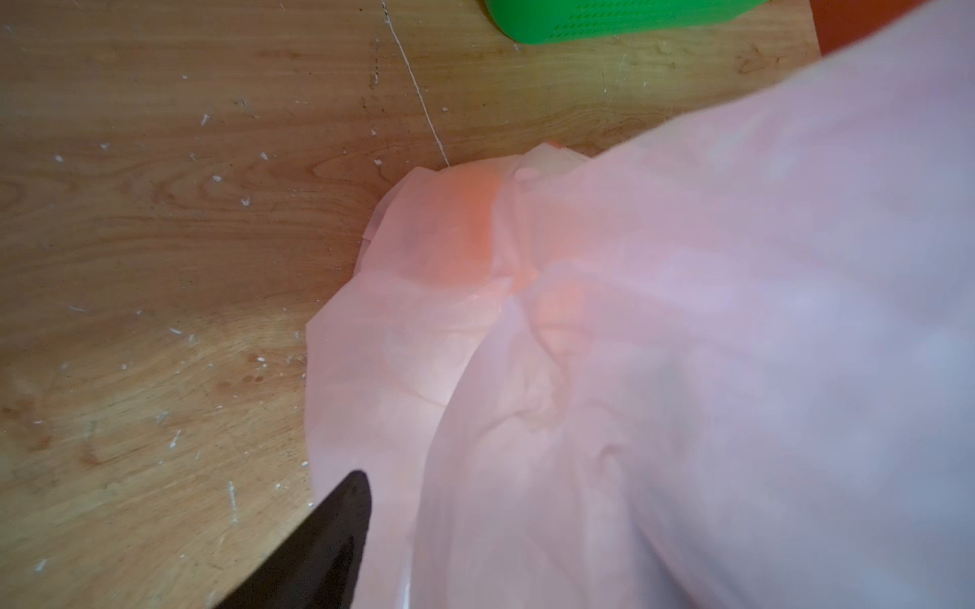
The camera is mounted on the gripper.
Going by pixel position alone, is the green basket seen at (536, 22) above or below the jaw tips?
above

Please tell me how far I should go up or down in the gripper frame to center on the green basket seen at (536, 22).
5.6 in up

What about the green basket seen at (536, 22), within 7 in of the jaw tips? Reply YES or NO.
NO

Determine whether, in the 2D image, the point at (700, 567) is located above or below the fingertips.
below

